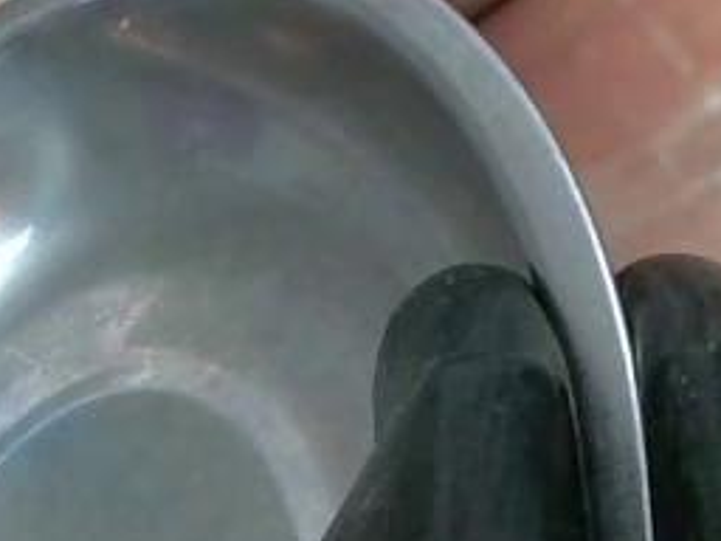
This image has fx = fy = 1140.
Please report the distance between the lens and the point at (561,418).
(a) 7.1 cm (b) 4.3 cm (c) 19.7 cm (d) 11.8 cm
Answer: a
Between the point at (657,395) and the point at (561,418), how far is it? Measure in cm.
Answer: 0.6 cm
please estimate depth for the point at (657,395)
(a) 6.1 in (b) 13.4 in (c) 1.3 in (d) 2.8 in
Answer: d
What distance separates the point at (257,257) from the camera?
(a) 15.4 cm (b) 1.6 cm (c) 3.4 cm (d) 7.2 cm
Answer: a
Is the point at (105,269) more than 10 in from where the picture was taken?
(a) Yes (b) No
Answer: b
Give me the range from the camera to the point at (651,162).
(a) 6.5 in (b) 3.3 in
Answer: a
